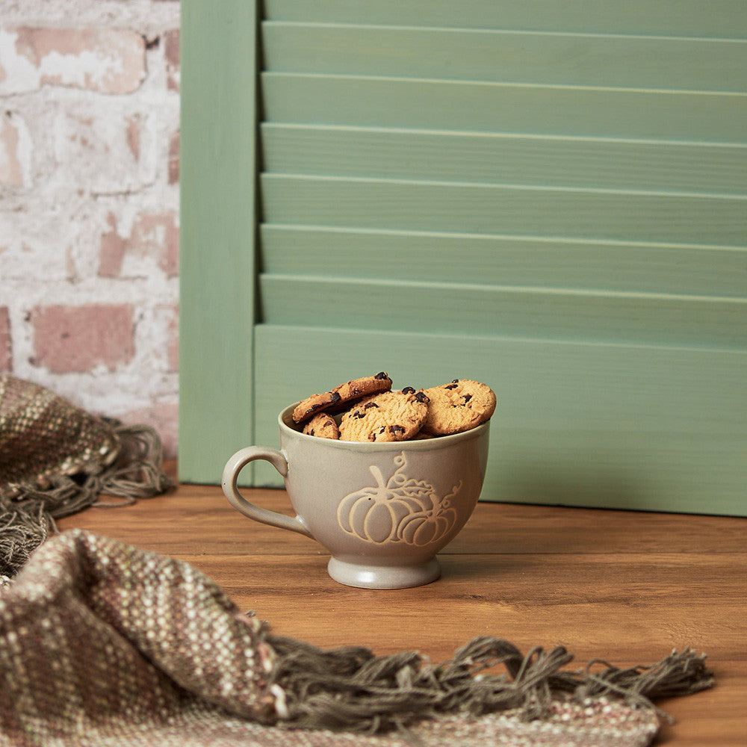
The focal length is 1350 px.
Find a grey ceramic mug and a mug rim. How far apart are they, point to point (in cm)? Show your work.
Grey ceramic mug: pixel (373, 499), depth: about 78.2 cm
Mug rim: pixel (379, 444), depth: about 77.3 cm
Difference across the image: about 3.3 cm
Depth difference = 78.2 - 77.3 = 0.9 cm
Distance = sqrt(difference across the image^2 + depth difference^2) = sqrt(3.3^2 + 0.9^2) = 3.4 cm
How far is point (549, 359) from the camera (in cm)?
94.9
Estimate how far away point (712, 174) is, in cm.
93.0
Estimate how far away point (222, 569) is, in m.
0.85
